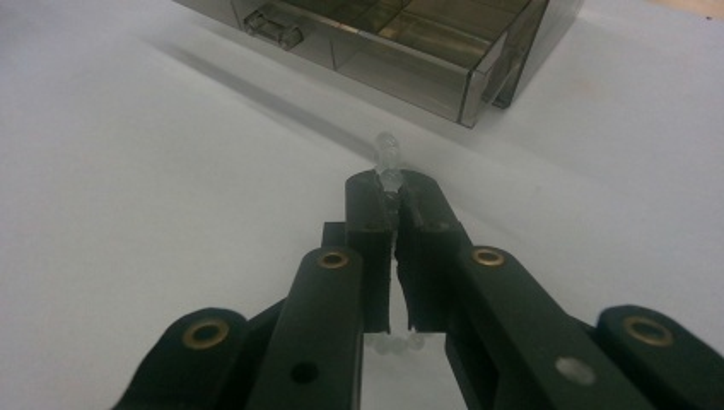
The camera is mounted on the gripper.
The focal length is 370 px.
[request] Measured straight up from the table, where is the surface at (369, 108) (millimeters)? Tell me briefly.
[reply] Its height is 0 millimeters.
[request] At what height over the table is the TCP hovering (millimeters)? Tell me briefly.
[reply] The tips are 58 millimeters up.
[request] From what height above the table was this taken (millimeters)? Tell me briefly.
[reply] The camera is at 153 millimeters.
